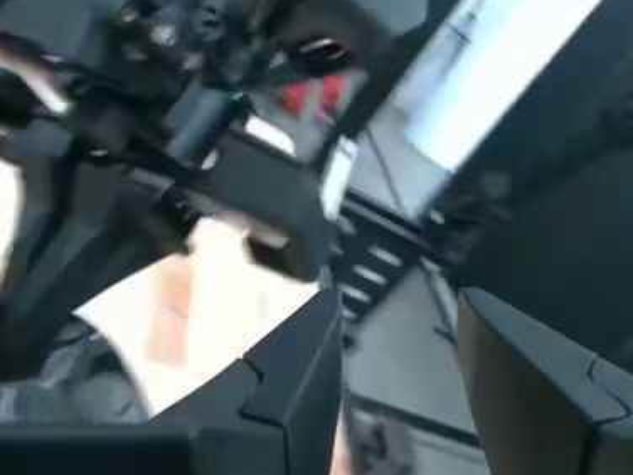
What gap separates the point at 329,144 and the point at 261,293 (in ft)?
0.897

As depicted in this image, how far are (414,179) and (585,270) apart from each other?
189.3 cm

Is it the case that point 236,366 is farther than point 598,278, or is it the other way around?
point 598,278

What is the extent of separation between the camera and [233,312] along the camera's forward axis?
20.21 inches

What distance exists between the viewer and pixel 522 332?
8.3 centimetres

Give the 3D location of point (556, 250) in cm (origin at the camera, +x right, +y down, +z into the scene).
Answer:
(98.0, 5.1, 216.2)

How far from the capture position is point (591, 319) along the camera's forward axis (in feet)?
6.458

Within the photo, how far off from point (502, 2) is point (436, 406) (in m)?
3.056

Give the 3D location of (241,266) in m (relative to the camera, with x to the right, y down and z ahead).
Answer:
(-0.076, 0.030, 0.573)

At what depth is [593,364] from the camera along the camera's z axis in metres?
0.071

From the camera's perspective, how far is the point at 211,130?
0.659ft

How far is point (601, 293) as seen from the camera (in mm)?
1959

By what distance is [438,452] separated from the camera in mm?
1915

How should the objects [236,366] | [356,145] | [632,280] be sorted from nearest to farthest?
[236,366]
[356,145]
[632,280]

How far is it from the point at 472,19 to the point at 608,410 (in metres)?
4.553

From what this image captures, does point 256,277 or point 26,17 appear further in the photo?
point 256,277

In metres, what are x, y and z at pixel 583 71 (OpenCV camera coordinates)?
(1.319, -0.820, 2.579)

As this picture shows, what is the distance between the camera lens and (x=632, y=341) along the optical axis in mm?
1832

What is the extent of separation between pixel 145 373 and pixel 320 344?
0.360m

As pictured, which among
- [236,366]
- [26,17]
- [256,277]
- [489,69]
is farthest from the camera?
[489,69]

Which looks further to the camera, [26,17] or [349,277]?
[349,277]

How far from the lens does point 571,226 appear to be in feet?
6.967

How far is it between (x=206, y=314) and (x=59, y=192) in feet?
0.957
